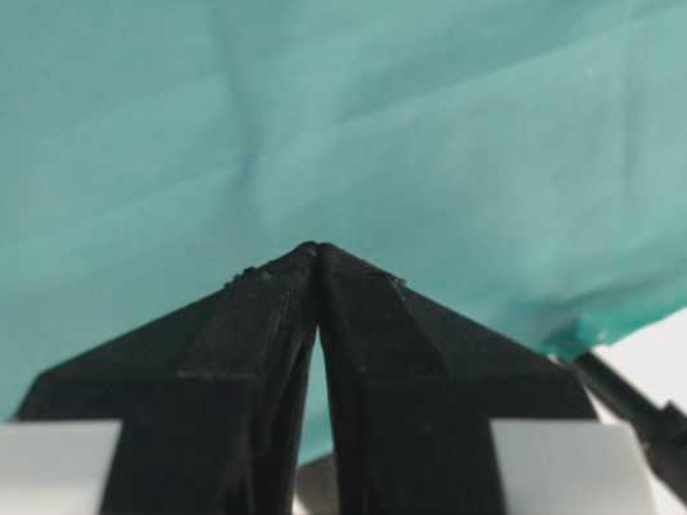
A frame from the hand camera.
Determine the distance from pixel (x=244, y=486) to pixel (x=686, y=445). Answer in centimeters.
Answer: Around 51.3 cm
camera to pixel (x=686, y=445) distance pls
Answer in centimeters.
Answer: Around 54.0 cm
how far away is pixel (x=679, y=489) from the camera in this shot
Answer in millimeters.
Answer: Around 536 mm
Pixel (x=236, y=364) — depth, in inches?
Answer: Around 3.8 in
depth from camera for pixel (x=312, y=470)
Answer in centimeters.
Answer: Around 60.0 cm
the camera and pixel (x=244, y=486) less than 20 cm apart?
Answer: Yes
